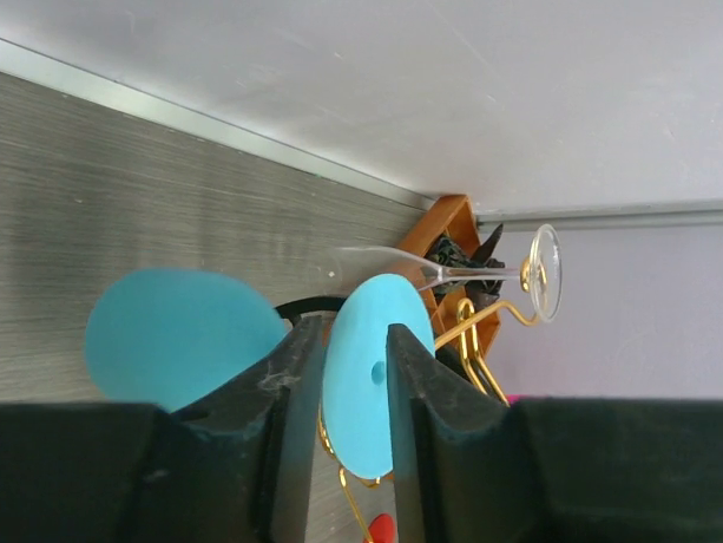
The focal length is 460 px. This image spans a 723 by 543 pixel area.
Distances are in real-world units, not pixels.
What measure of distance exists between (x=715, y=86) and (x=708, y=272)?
477mm

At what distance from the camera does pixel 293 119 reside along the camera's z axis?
42.3 cm

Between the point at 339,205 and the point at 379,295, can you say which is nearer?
the point at 379,295

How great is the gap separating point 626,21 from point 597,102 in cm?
11.1

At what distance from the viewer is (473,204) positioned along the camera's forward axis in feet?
2.577

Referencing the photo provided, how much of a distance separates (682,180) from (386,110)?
41.6 cm

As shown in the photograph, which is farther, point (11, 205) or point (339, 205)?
point (339, 205)

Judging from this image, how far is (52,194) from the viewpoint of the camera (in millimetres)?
312

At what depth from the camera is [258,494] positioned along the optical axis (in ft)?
0.193

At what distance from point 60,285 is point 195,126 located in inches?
6.67

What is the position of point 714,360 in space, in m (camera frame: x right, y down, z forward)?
(0.530, 0.134, 0.687)

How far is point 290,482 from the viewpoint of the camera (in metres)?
0.083

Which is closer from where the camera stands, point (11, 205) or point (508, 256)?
point (11, 205)

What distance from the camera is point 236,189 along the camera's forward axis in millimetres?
432

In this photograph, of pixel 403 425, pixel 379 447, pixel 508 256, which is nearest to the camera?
pixel 403 425

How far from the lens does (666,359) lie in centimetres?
72.2

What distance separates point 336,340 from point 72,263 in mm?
260

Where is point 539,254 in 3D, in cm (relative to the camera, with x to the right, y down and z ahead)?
(13.0, -1.2, 33.6)

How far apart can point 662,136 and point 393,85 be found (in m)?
0.270

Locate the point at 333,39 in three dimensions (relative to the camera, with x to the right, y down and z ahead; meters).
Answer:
(-0.018, -0.145, 0.288)

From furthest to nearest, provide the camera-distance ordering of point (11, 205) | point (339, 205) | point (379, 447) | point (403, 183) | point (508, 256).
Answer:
point (508, 256), point (403, 183), point (339, 205), point (11, 205), point (379, 447)

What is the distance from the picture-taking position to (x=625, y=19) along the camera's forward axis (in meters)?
0.255

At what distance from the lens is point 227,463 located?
0.158ft
